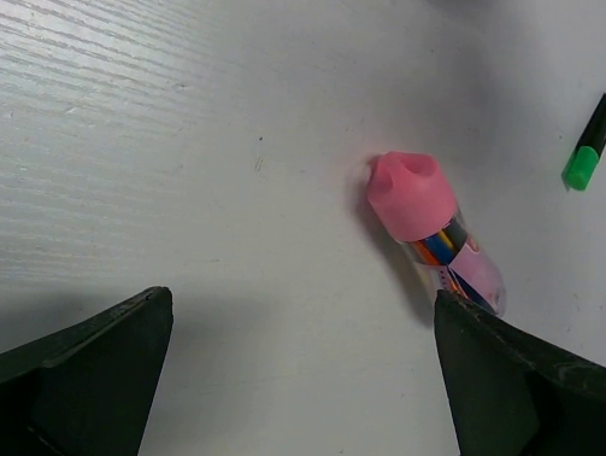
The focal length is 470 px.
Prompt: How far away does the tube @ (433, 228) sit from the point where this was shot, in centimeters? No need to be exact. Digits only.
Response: 25

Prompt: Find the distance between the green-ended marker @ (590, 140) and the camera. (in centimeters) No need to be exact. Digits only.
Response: 42

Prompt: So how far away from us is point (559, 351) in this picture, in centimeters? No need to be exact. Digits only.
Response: 9

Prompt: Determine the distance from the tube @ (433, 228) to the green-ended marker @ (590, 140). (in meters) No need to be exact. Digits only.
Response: 0.27

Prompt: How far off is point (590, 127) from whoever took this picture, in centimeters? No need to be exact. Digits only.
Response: 43

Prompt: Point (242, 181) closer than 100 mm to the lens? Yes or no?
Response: No.

